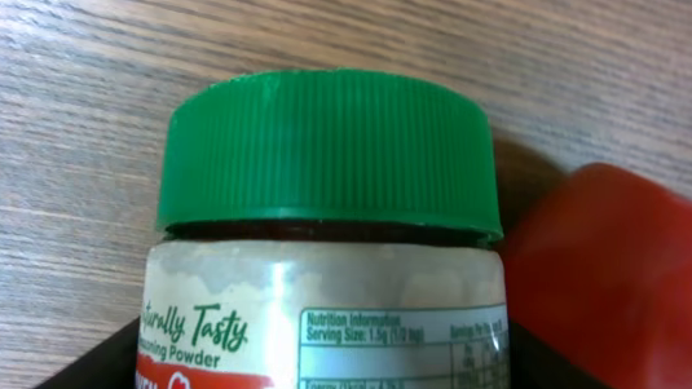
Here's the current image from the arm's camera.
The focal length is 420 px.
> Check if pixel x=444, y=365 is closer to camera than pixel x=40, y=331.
yes
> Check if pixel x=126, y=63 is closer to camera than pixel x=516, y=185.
yes
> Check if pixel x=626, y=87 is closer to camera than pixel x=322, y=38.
no
